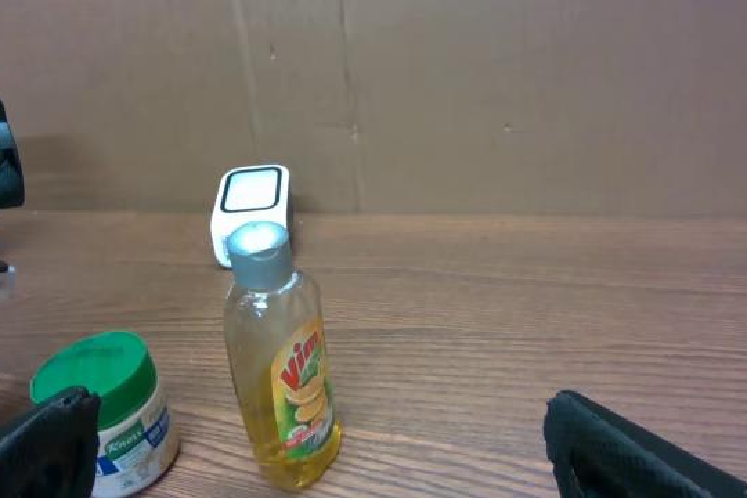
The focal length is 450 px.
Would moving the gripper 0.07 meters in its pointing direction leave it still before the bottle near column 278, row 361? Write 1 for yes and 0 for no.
1

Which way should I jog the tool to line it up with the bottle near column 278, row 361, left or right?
left

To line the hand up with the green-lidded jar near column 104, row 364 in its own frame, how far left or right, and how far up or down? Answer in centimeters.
left by 13.2 centimeters, then down by 9.7 centimeters

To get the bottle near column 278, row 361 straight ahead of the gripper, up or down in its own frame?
down

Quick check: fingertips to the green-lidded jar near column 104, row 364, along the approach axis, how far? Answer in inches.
around 5.2 inches

